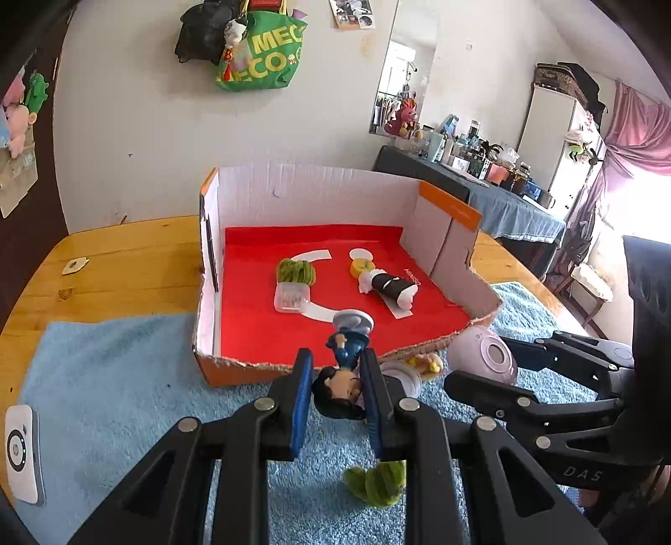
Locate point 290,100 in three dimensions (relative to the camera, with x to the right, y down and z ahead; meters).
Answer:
(-0.207, -0.874, 0.933)

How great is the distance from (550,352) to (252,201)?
1.074 feet

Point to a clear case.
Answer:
(292, 299)

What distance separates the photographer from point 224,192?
265 mm

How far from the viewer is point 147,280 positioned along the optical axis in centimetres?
24.8

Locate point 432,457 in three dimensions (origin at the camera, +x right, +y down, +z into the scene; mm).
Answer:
(25, 43, 54)

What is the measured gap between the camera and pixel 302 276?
0.253 meters

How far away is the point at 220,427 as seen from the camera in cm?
7.0

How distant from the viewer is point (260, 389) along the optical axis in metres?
0.178

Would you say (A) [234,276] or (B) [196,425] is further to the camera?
(A) [234,276]

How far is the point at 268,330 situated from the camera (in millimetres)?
219

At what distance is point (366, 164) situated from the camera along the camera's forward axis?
4.221 ft

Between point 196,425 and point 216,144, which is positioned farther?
point 216,144

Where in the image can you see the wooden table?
(126, 255)

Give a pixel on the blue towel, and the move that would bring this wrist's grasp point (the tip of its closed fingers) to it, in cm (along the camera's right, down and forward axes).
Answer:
[126,377], offset (-17.2, 3.7, 2.0)

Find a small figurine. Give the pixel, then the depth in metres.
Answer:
[342, 375], 0.105 metres

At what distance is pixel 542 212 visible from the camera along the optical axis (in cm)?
103.1

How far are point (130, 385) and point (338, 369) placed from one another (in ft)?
0.575

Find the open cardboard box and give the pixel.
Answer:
(457, 221)

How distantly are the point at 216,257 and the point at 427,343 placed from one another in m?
0.214

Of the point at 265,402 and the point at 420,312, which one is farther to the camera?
the point at 420,312

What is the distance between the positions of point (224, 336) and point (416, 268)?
256mm
